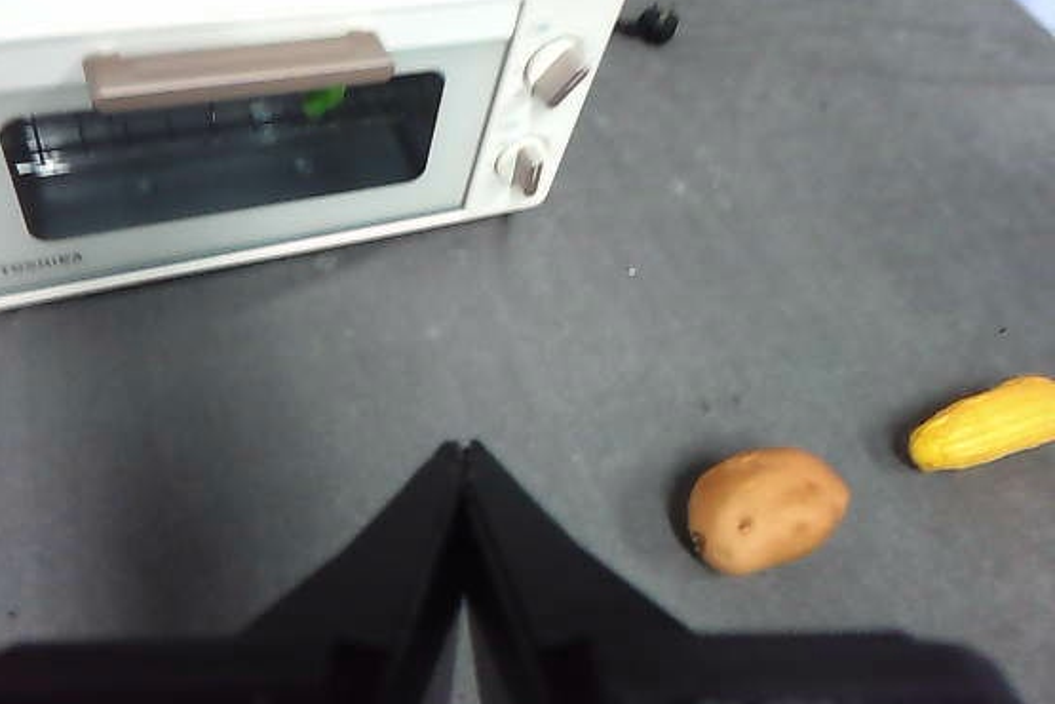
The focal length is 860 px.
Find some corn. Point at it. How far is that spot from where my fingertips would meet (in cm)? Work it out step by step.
Where the fingertips would meet: pixel (468, 503), depth ≈ 12.3 cm
Corn: pixel (1006, 419), depth ≈ 54.9 cm
Forward = object depth - fingertip depth = 54.9 - 12.3 = 42.6 cm
Right of the fingertips ≈ 34.4 cm
Down from the fingertips ≈ 4.8 cm
Straight-line distance = sqrt(forward^2 + right^2 + down^2) = sqrt(42.6^2 + 34.4^2 + 4.8^2) = 55.0 cm
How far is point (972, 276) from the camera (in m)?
0.679
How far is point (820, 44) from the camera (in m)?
0.834
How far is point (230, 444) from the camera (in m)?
0.485
